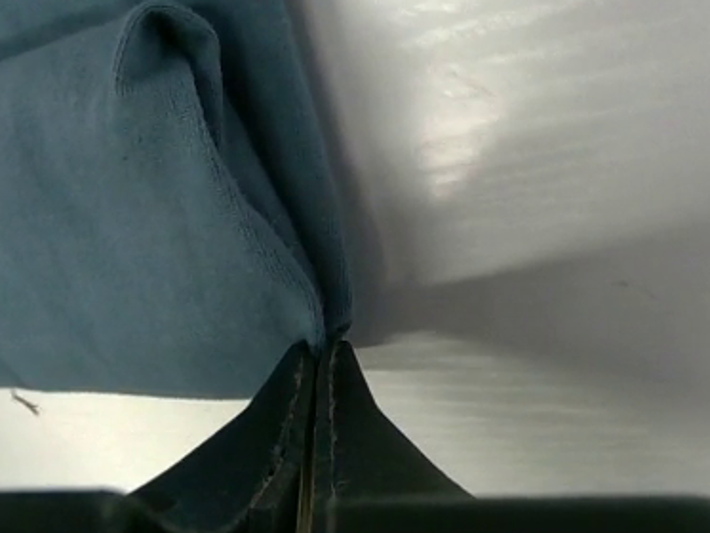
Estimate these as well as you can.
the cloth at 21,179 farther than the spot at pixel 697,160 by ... 50 mm
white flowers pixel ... not found
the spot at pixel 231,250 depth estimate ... 149 mm
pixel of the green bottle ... not in view
